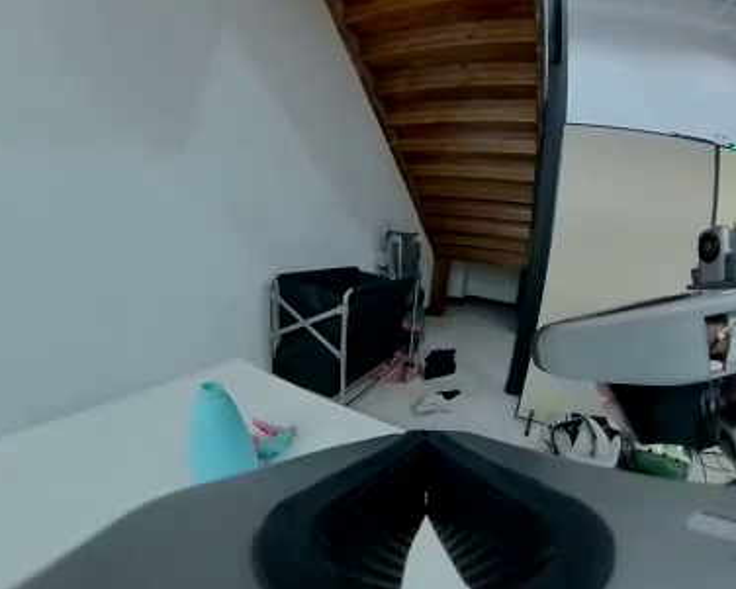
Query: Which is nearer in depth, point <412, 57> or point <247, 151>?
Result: point <247, 151>
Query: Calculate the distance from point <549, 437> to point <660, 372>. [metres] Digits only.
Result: 1.52
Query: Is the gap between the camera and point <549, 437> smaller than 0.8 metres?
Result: no
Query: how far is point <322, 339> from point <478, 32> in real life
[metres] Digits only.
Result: 1.86
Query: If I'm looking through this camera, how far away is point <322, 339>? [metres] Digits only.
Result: 1.44
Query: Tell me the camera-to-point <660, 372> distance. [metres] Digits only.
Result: 0.09
